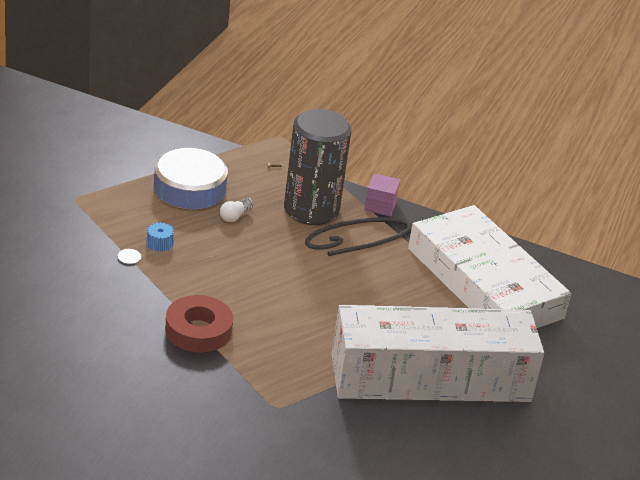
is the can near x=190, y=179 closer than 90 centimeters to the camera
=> nope
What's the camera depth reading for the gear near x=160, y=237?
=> 167 centimeters.
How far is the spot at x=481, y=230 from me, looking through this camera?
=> Somewhere near 172 centimeters.
